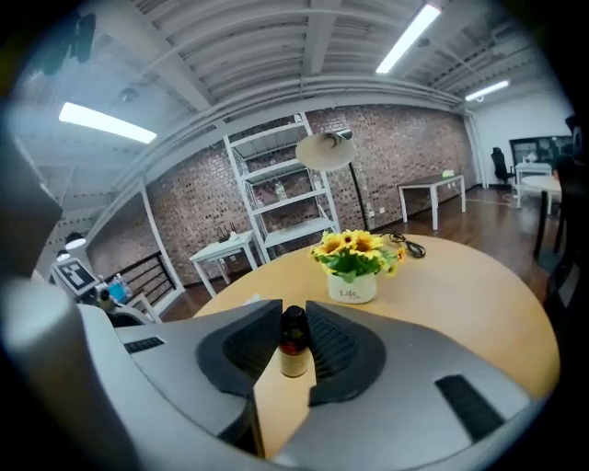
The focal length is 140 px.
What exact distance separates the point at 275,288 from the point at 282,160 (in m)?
2.08

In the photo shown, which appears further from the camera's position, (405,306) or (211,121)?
(211,121)

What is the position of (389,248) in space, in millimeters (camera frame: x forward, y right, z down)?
(478, 387, 73)

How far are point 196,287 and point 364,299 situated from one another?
10.757ft

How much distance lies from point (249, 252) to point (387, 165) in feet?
9.10

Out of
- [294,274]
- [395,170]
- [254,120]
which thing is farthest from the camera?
[395,170]

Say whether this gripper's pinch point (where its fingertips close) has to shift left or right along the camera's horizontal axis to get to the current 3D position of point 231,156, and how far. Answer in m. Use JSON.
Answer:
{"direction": "left", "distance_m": 0.692}

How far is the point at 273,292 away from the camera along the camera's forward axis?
47.1 centimetres

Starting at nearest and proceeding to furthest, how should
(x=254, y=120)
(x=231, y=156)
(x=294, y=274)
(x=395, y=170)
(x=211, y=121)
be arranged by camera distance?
(x=294, y=274) → (x=231, y=156) → (x=211, y=121) → (x=254, y=120) → (x=395, y=170)

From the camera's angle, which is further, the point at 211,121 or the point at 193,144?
the point at 193,144

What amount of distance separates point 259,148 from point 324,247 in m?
1.98

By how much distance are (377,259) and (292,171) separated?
6.817 ft

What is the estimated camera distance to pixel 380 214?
7.577 feet

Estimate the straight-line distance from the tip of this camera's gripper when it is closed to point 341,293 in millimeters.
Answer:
269

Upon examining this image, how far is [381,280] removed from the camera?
1.147 ft

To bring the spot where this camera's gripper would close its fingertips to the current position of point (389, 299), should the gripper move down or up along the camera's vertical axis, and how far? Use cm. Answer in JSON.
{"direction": "down", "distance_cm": 11.6}

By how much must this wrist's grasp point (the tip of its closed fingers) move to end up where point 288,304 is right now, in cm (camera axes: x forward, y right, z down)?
(27.9, -0.2, 17.0)

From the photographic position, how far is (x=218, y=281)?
2.47 meters

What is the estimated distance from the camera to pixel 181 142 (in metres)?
1.86

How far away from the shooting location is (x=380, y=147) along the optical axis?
81.41 inches

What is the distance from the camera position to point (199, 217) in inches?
88.22

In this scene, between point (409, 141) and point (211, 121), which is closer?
point (211, 121)

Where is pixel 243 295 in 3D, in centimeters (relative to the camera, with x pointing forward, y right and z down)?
(49.8, -18.7, 25.6)

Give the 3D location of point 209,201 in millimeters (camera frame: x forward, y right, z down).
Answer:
(2193, -1425, -494)

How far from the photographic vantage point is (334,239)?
1.112ft

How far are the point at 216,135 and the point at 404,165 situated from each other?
3515 mm

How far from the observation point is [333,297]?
1.114ft
